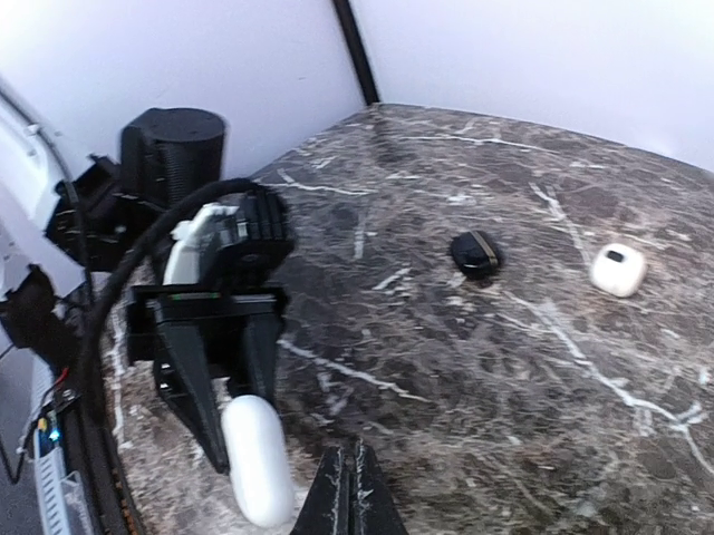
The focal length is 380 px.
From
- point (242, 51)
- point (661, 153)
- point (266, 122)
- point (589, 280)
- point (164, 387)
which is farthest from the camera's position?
point (266, 122)

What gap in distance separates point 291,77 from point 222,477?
0.717 m

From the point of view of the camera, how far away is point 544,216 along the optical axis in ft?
1.206

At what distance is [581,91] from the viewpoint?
0.455m

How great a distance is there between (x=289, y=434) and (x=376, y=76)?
765 millimetres

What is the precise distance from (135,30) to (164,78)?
0.345 feet

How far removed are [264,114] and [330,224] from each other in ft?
1.227

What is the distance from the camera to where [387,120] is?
687 millimetres

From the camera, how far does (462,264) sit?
332 mm

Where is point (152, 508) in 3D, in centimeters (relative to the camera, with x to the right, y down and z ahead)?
(-16.1, 19.9, 24.5)

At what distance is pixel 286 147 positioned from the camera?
76.7 cm

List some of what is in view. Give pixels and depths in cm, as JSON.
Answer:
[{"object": "small white case", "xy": [619, 269], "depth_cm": 26.0}, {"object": "small black case", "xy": [476, 252], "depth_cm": 32.8}]

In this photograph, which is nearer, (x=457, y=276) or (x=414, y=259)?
(x=457, y=276)

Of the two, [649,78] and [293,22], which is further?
[293,22]

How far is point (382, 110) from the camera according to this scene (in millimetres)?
744

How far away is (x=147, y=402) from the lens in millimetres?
335

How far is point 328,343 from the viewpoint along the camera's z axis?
33.2cm

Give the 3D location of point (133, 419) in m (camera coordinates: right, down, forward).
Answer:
(-0.214, 0.152, 0.323)
